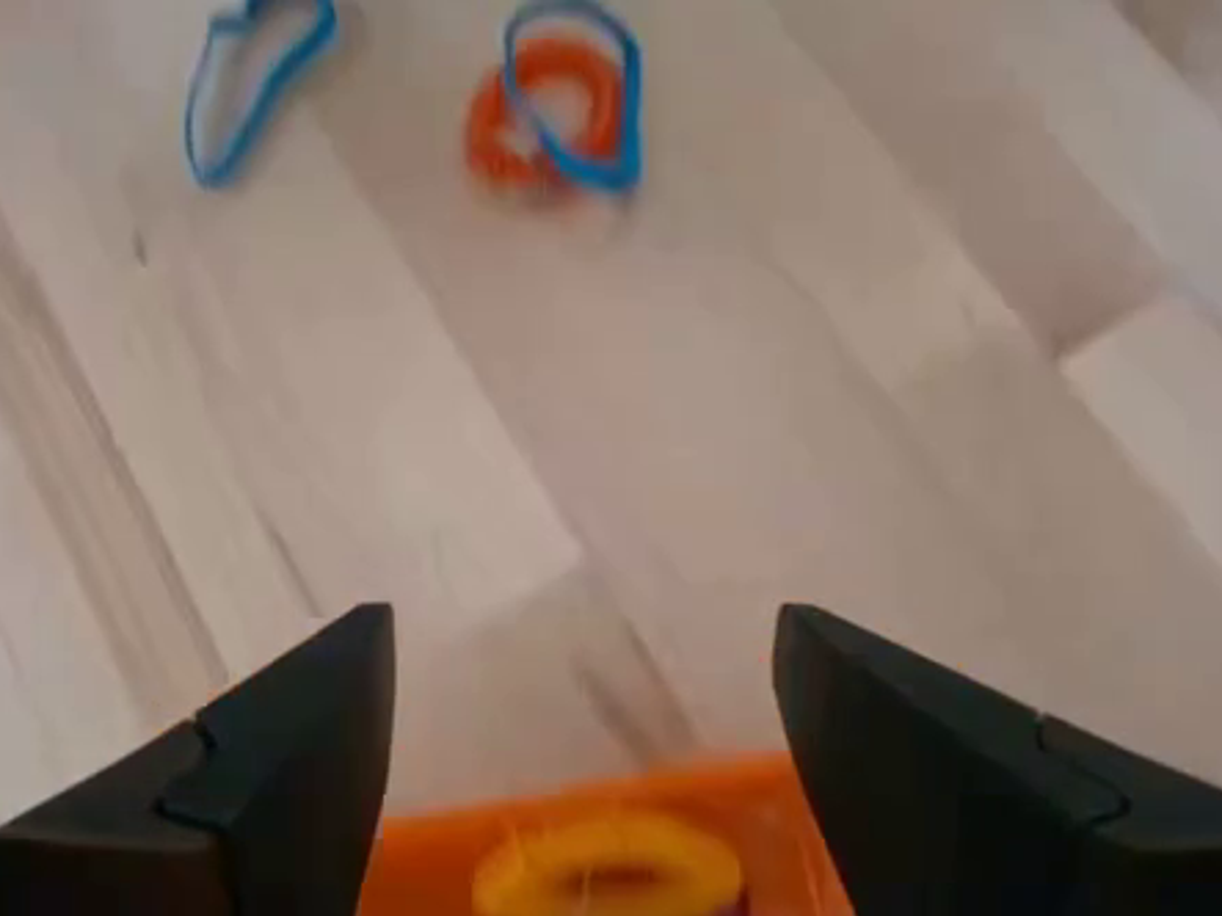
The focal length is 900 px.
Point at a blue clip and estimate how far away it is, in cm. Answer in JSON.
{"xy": [605, 175], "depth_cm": 26.5}
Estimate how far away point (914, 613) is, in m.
0.240
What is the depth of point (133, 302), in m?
0.259
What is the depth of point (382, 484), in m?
0.246
